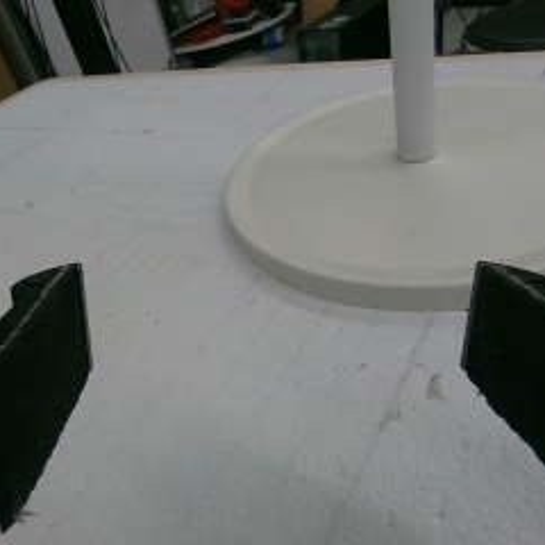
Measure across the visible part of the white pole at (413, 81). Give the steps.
Real size ≈ 1.7 cm
Edge pixels: (393, 82), (431, 81)
Size in the image = √((431 - 393)² + (82 - 81)²) = 38 px
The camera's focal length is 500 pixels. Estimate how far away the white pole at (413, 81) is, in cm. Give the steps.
Depth = focal length × real size / size in the image = 500 × 1.7 / 38 = 22.4 cm
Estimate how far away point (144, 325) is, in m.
0.227
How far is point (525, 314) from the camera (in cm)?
8.3
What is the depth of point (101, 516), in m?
0.160
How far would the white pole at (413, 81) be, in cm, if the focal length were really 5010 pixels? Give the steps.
Depth = focal length × real size / size in the image = 5010 × 1.7 / 38 = 224.1 cm
